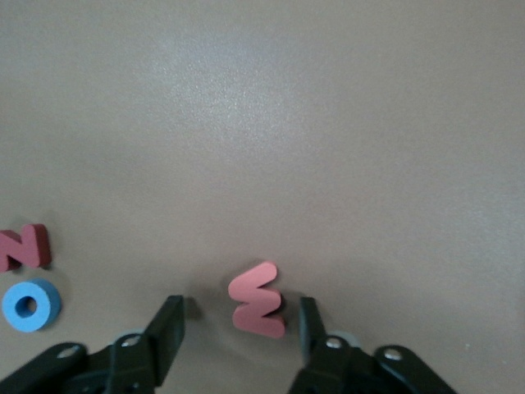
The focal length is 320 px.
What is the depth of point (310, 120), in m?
0.159
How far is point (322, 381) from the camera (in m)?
0.089
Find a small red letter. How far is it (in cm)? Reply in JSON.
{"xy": [22, 245], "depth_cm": 15.7}
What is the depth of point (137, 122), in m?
0.164
